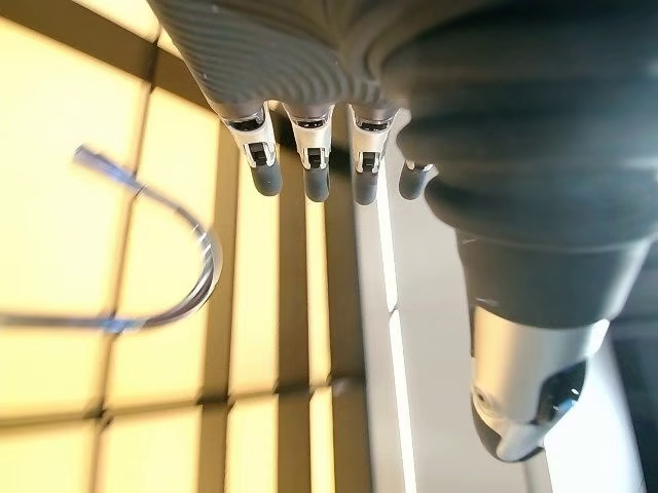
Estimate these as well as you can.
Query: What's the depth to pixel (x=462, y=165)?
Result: 0.068 metres
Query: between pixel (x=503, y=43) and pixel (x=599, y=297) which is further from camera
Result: pixel (x=599, y=297)
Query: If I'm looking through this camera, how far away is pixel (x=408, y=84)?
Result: 0.066 metres
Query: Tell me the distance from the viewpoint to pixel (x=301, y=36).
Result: 0.076 metres
